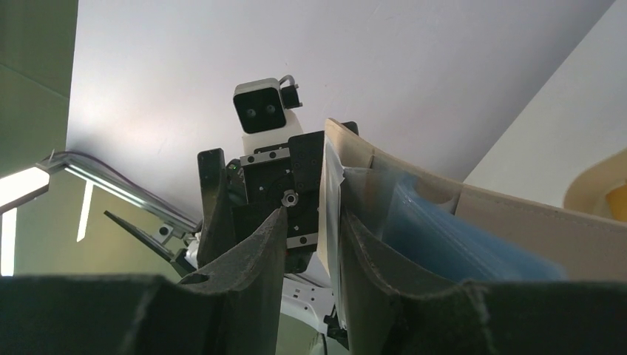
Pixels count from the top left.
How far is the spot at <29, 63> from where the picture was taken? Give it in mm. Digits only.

984

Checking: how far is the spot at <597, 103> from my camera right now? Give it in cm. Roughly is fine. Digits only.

43

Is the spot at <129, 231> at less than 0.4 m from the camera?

no

